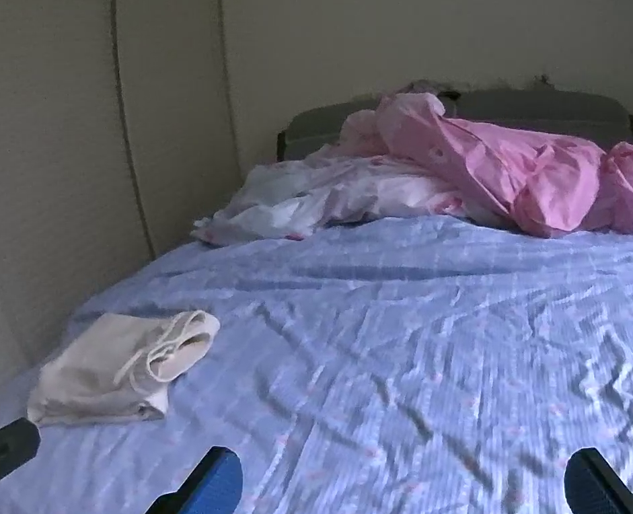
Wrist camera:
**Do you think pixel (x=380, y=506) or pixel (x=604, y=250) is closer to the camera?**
pixel (x=380, y=506)

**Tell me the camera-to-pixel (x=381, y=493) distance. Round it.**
~34 cm

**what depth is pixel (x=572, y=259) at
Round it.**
~68 cm

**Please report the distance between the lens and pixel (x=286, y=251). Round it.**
~94 cm

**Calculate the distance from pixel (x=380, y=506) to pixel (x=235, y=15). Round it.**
~274 cm

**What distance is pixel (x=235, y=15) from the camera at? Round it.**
~231 cm

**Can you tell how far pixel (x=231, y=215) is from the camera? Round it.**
~141 cm

